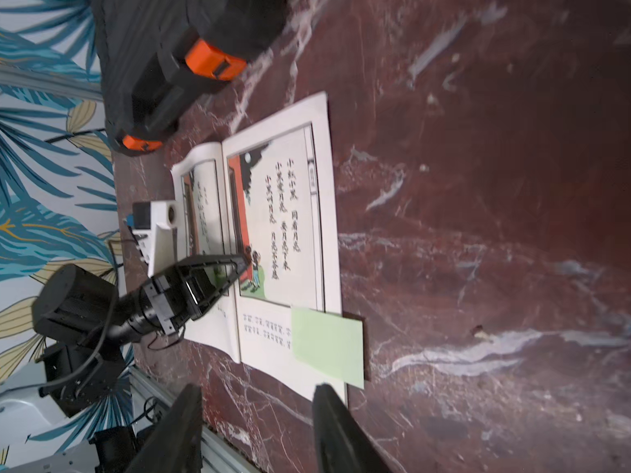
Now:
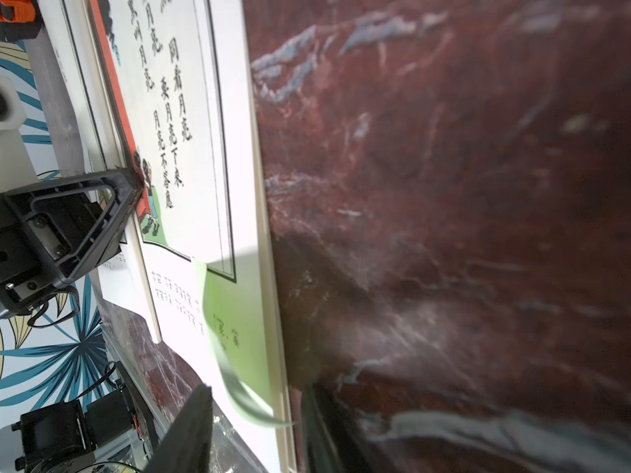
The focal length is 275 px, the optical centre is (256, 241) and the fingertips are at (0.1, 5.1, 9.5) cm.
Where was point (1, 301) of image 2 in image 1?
[172, 325]
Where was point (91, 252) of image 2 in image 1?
[216, 300]
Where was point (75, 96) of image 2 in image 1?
[211, 211]
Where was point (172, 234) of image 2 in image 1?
[272, 292]
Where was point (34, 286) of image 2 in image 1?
[181, 318]
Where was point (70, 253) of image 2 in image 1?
[204, 300]
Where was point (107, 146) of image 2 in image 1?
[226, 240]
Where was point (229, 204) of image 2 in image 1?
[324, 283]
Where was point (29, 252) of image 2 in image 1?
[182, 298]
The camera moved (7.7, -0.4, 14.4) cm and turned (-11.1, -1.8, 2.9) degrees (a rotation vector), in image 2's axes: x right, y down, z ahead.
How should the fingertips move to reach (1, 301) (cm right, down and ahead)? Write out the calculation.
Match in image 1: (172, 325)
Lens distortion: small
With the camera's turn undone = (172, 325) rotated by (11.1, 1.8, -2.9) degrees = (187, 273)
Parallax in x = 187 - 1 = 186 px
Pixels from centre = 187 - 256 = -69 px
Depth = (focal length · move right - pixels from centre · move ahead) / parallax = (275 · 7.7 - (-69) · 14.4) / 186 = (2117.5 - (-993.6)) / 186 = 3111.1 / 186 = 16.7 cm
Right of the camera ≈ -15.5 cm
Down from the camera ≈ 3.4 cm
Offset = (right, down, depth) - fingertips = (-15.5, 3.4, 16.7) - (0.1, 5.1, 9.5) = (-15.6, -1.7, 7.2) cm
Is that point where the fingertips would close? no
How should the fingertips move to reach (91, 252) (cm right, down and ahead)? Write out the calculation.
Match in image 1: (216, 300)
Lens distortion: small
With the camera's turn undone = (216, 300) rotated by (11.1, 1.8, -2.9) degrees = (227, 247)
Parallax in x = 227 - 91 = 136 px
Pixels from centre = 227 - 256 = -29 px
Depth = (focal length · move right - pixels from centre · move ahead) / parallax = (275 · 7.7 - (-29) · 14.4) / 136 = (2117.5 - (-417.6)) / 136 = 2535.1 / 136 = 18.6 cm
Right of the camera = (x - centre x) · depth / focal length = (91 - 256) · 18.6 / 275 = -11.2 cm
Down from the camera = (y - centre y) · depth / focal length = (252 - 241) · 18.6 / 275 = 0.7 cm
Offset = (right, down, depth) - fingertips = (-11.2, 0.7, 18.6) - (0.1, 5.1, 9.5) = (-11.3, -4.4, 9.1) cm
Is that point where the fingertips would close? no
